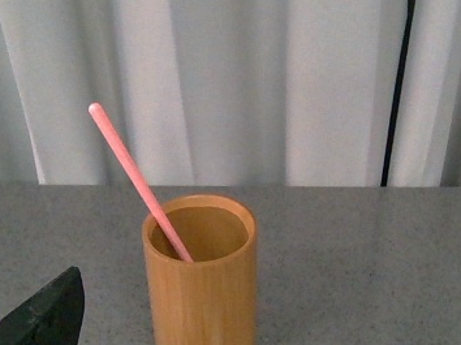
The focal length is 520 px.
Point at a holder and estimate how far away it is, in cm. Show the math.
Position in the image: (202, 290)
Edge pixels: (150, 292), (255, 292)
Span in the image = 255 - 150 = 105 px
Physical span ≈ 7.3 cm
Depth = focal length × physical span / span in the image = 520 × 7.3 / 105 = 36.2 cm
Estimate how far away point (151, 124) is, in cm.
62.2
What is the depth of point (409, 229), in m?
0.570
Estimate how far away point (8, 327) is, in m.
0.080
